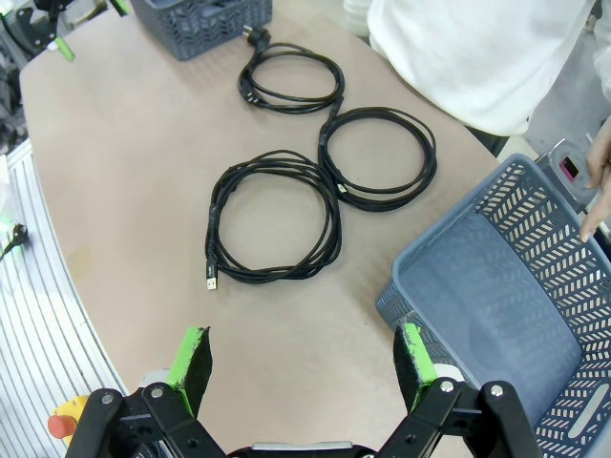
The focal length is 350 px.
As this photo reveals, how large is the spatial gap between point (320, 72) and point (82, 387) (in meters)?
0.67

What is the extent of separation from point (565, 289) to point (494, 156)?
0.23 meters

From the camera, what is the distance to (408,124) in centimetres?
47.5

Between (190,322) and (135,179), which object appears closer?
(190,322)

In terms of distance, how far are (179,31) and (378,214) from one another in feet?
1.40

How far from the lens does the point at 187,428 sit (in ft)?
0.25

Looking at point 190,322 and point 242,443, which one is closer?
point 242,443

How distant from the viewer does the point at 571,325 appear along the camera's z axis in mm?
367

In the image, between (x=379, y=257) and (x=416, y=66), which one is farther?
(x=416, y=66)

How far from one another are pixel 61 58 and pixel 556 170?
1.54 m

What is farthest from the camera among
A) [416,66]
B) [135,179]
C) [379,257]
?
[416,66]

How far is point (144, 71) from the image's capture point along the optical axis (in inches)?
20.56

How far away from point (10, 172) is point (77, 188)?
425mm

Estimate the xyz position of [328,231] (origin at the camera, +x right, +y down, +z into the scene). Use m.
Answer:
(0.028, -0.007, 0.421)

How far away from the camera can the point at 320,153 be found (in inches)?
17.51

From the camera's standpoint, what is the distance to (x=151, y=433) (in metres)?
0.09

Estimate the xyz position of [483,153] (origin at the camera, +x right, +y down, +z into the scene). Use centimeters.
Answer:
(27.3, -13.0, 47.1)

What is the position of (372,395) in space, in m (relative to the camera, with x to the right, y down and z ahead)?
(0.075, 0.176, 0.353)

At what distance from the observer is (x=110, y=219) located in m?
0.42

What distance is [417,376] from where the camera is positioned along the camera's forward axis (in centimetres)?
10.1

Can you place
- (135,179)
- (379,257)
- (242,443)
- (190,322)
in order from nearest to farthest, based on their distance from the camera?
(242,443)
(190,322)
(379,257)
(135,179)

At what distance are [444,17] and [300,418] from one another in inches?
22.02

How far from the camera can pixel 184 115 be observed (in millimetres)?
483
